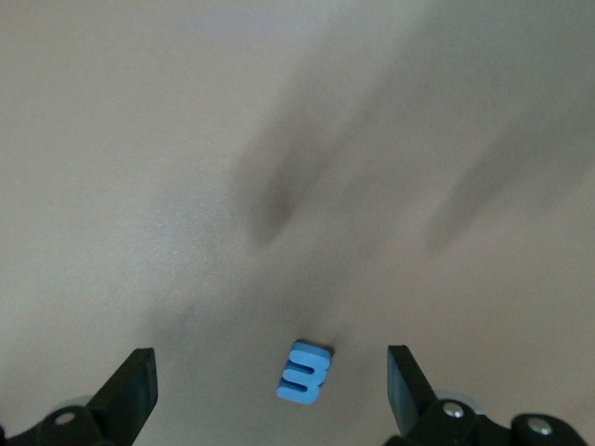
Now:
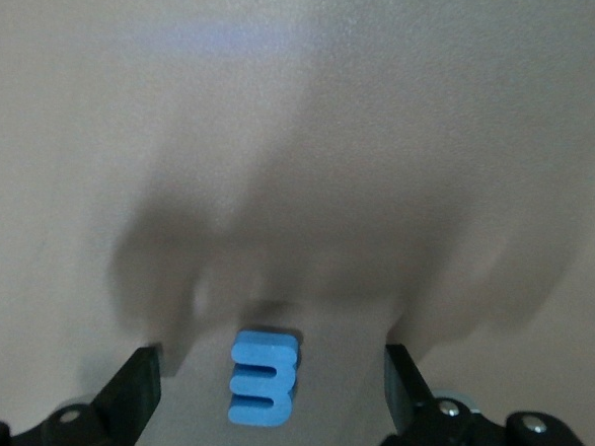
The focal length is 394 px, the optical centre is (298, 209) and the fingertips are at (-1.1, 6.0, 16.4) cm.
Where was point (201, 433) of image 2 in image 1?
[257, 399]
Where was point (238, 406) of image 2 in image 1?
[285, 388]
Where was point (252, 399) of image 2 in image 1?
[295, 385]
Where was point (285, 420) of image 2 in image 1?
[314, 400]
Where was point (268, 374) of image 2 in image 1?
[308, 371]
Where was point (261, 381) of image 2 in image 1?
[303, 375]
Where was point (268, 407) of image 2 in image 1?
[303, 391]
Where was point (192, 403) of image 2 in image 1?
[253, 380]
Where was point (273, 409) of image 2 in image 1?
[306, 393]
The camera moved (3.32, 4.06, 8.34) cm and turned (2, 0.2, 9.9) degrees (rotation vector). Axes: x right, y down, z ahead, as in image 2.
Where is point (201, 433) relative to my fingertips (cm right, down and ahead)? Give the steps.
Same point in image 1: (257, 399)
Lens distortion: small
Corrected for the turn = (257, 399) rotated by (-2, -0.2, -9.9) degrees = (290, 421)
Parallax in x = 290 - 201 = 89 px
Pixels from centre = 290 - 298 = -8 px
Depth = (focal length * move right - pixels from centre * move ahead) / parallax = (394 * 3.32 - (-8) * 8.34) / 89 = (1308.08 - (-66.72)) / 89 = 1374.8 / 89 = 15.4 cm
Right of the camera = (x - centre x) * depth / focal length = (201 - 298) * 15.4 / 394 = -3.8 cm
Down from the camera = (y - centre y) * depth / focal length = (433 - 209) * 15.4 / 394 = 8.8 cm
Offset = (right, down, depth) - fingertips = (-3.8, 8.8, 15.4) - (-1.1, 6.0, 16.4) = (-2.7, 2.8, -1.0) cm
Would the fingertips close on that exact spot? no
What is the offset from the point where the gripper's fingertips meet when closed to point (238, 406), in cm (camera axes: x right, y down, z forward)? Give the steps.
Same point in image 1: (285, 388)
Lens distortion: small
Corrected for the turn = (285, 388) rotated by (-2, -0.2, -9.9) degrees = (316, 404)
Parallax in x = 316 - 238 = 78 px
Pixels from centre = 316 - 298 = 18 px
Depth = (focal length * move right - pixels from centre * move ahead) / parallax = (394 * 3.32 - 18 * 8.34) / 78 = (1308.08 - 150.12) / 78 = 1157.96 / 78 = 14.8 cm
Right of the camera = (x - centre x) * depth / focal length = (238 - 298) * 14.8 / 394 = -2.3 cm
Down from the camera = (y - centre y) * depth / focal length = (406 - 209) * 14.8 / 394 = 7.4 cm
Offset = (right, down, depth) - fingertips = (-2.3, 7.4, 14.8) - (-1.1, 6.0, 16.4) = (-1.2, 1.4, -1.6) cm
Would the fingertips close on that exact spot? maybe
